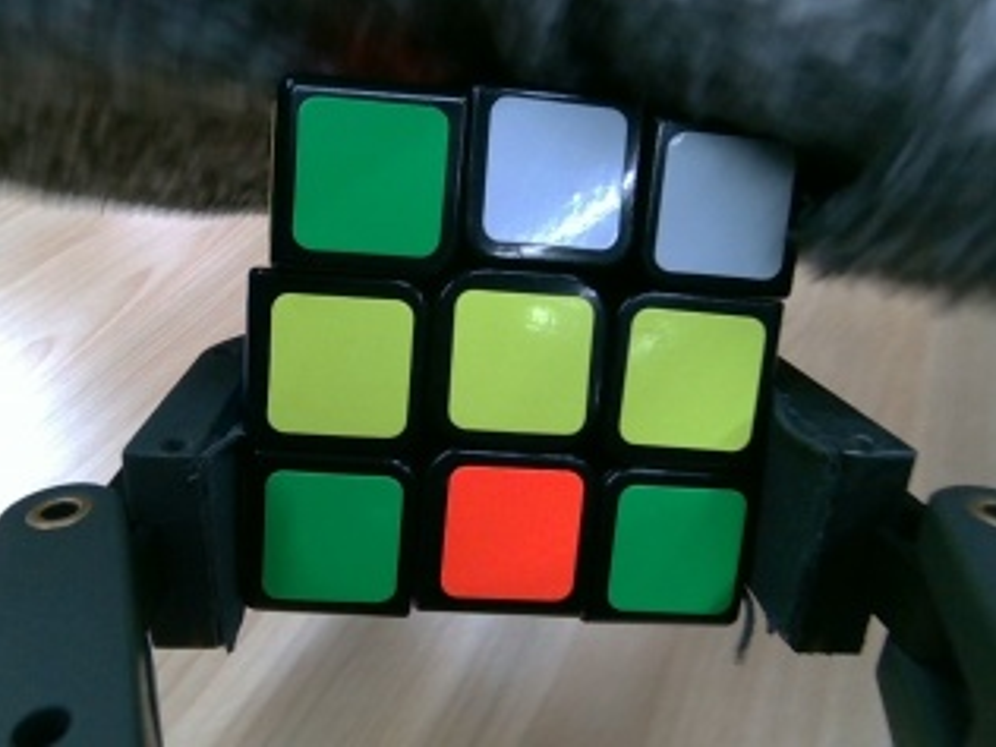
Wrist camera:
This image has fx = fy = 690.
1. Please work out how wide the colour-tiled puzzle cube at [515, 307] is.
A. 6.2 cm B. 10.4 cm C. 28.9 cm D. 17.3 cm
A
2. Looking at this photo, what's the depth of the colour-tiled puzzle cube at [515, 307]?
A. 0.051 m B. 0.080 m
B
